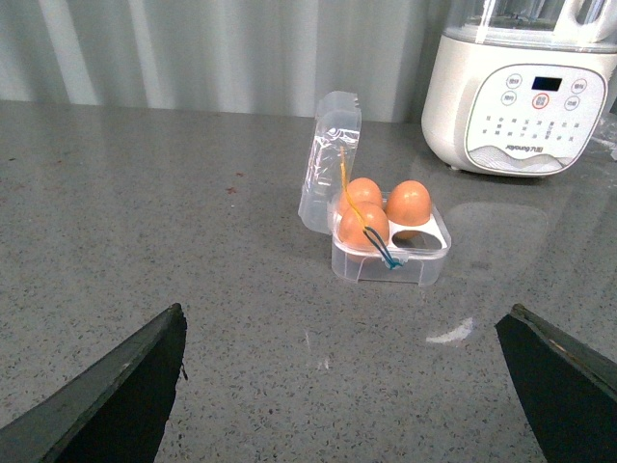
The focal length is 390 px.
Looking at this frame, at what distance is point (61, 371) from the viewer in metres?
0.237

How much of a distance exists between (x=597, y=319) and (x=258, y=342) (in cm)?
26.7

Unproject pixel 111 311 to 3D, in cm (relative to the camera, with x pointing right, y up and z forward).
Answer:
(-14.6, -5.5, 28.4)

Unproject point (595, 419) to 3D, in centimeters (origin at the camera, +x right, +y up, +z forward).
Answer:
(5.5, -3.4, 7.2)

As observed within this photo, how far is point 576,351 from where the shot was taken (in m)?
0.079

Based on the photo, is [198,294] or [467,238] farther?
[467,238]

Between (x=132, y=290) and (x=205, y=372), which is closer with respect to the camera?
(x=205, y=372)

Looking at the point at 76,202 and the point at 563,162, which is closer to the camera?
the point at 76,202

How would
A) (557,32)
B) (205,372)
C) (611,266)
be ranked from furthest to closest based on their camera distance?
(557,32) → (611,266) → (205,372)

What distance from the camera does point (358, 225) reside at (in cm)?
30.7

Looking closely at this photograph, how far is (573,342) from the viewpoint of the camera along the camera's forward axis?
82mm

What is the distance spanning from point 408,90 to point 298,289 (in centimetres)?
55.1

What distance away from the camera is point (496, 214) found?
44.7 centimetres

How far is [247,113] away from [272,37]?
145 millimetres

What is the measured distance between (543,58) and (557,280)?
0.259 meters

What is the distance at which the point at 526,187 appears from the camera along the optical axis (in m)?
0.517

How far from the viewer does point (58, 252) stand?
0.342 meters

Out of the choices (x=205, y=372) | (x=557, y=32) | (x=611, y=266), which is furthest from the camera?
(x=557, y=32)

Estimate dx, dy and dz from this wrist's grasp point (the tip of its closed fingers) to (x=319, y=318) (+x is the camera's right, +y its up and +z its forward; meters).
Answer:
(0.000, -0.039, 0.186)

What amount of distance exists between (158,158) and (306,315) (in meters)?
0.365

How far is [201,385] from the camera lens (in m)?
0.235

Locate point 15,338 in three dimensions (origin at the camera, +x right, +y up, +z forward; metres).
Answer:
(-0.198, -0.068, 0.258)

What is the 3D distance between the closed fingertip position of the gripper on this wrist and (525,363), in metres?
0.045

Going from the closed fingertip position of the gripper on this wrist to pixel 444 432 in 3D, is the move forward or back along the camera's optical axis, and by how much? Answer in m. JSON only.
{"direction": "forward", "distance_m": 0.115}

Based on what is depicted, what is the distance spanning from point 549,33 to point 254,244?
435 mm

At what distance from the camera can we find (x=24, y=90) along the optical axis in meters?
0.739

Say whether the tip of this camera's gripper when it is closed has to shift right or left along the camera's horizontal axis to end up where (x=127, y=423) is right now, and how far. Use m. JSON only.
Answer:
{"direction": "left", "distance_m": 0.044}
